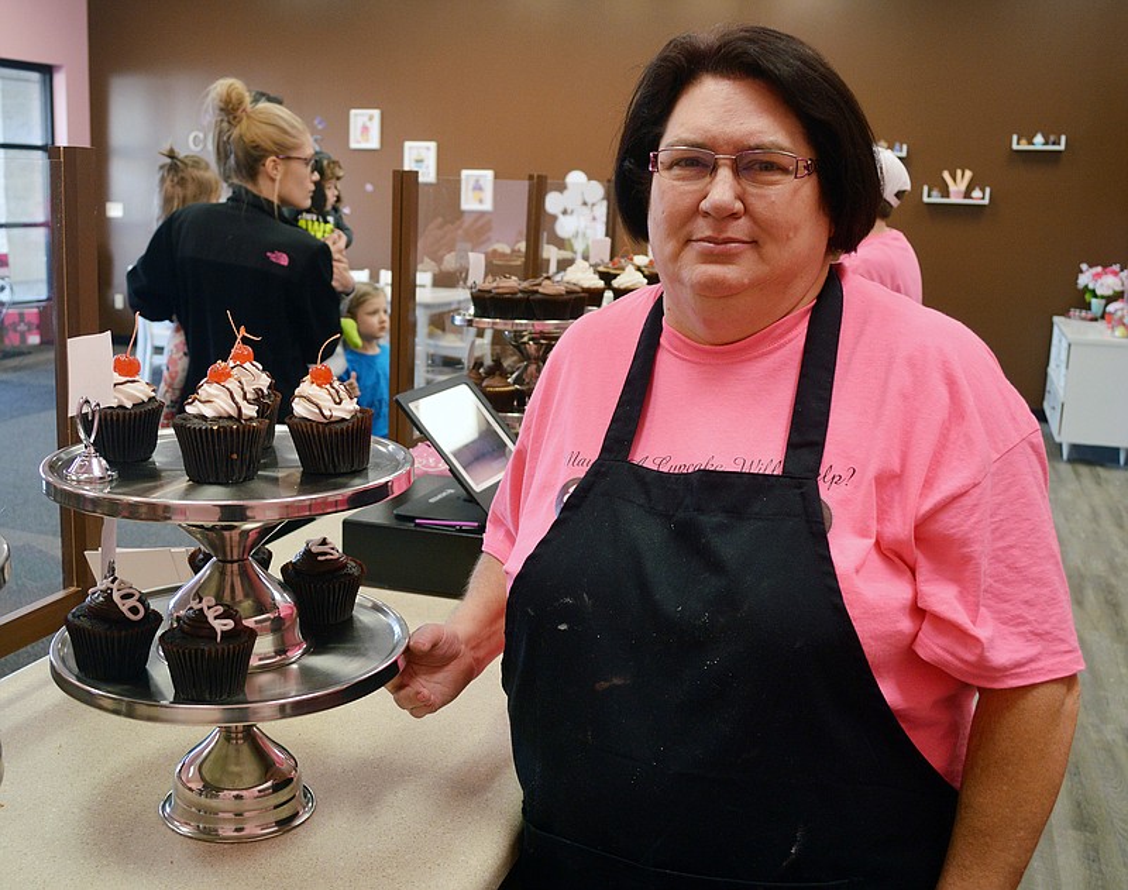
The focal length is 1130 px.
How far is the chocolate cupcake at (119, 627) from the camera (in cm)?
121.1
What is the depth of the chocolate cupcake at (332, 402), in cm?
133.5
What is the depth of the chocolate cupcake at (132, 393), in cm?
131.2
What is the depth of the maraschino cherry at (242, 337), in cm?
140.6
